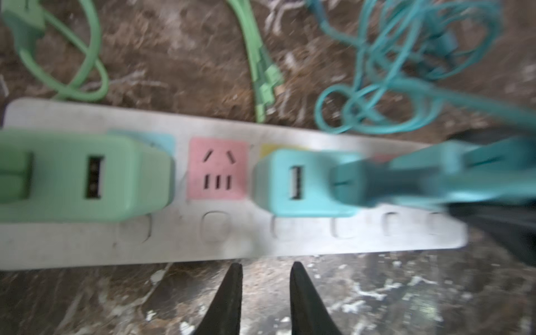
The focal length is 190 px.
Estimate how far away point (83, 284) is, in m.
0.116
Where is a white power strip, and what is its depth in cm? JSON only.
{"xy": [232, 243], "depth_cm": 10.9}
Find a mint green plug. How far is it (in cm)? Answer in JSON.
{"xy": [86, 176], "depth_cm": 5.7}
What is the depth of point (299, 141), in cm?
12.5
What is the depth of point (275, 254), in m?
0.114
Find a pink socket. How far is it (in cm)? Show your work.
Pixel: (217, 171)
Opposite edges: (216, 199), (218, 138)
Span in the image = √((218 − 216)² + (199 − 138)²) = 61 px
Real span ≈ 3.4 cm
Distance from the camera = focal length × real span / span in the image = 190 × 3.4 / 61 = 10.6 cm
